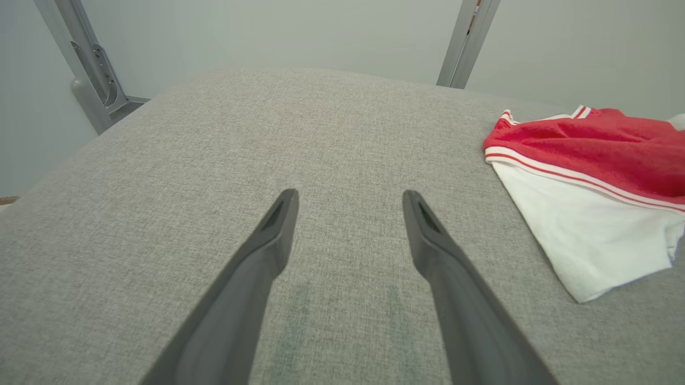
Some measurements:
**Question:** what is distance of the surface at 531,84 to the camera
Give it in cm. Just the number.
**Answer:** 62.2

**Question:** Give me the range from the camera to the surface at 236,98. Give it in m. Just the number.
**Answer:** 0.285

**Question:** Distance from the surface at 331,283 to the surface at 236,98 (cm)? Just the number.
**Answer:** 23.3

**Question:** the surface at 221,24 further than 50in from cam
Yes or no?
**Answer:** no

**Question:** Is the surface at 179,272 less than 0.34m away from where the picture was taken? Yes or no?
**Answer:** yes

